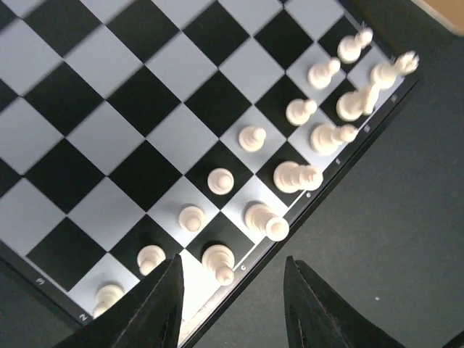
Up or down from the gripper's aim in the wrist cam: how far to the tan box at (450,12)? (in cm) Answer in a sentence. Seen from the wrist camera, the tan box sits off the gripper axis vertically, at 9.1 cm up.
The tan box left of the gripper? Nope
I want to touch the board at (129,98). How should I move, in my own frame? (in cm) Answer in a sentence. Along the gripper's own axes, the board at (129,98) is offset from the fingertips by 6.4 cm to the left, 4.0 cm up and 9.9 cm forward.
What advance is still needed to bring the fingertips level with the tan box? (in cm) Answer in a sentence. Projected onto the approach axis, the distance from the fingertips to the tan box comes to 18.4 cm.
